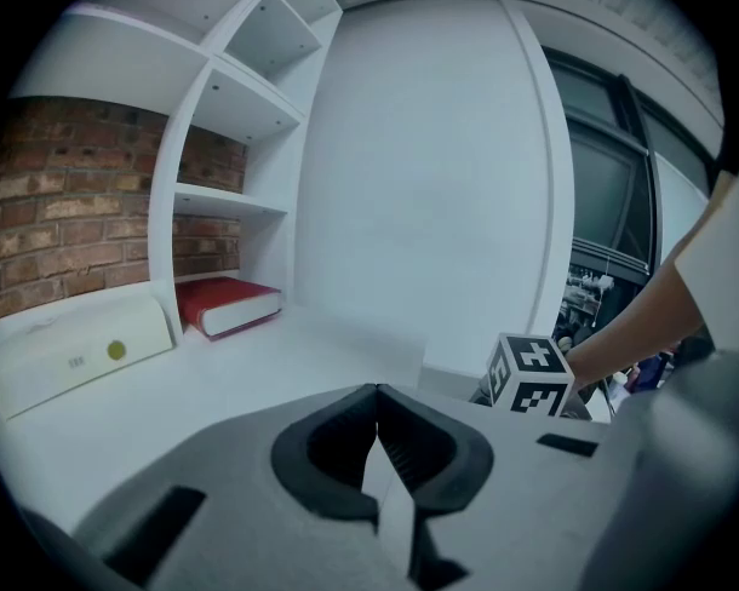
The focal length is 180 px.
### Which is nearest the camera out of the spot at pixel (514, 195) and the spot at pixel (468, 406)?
spot at pixel (468, 406)

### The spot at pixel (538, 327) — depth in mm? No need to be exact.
513

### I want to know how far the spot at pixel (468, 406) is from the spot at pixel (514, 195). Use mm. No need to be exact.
723

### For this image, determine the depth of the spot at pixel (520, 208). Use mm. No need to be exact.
479

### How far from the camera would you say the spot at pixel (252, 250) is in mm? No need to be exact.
480

